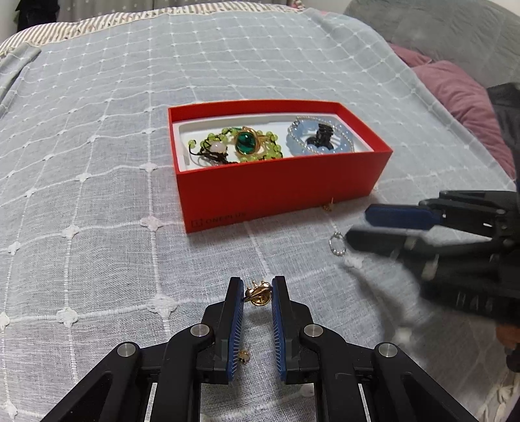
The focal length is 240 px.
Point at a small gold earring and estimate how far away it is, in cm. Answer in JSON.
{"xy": [257, 294], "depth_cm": 12.1}
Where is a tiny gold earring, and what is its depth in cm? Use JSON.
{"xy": [327, 207], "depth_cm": 20.2}
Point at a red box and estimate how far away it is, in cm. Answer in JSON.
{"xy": [279, 188], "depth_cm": 16.6}
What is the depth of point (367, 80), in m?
0.515
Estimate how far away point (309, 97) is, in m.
0.378
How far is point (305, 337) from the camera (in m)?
0.071
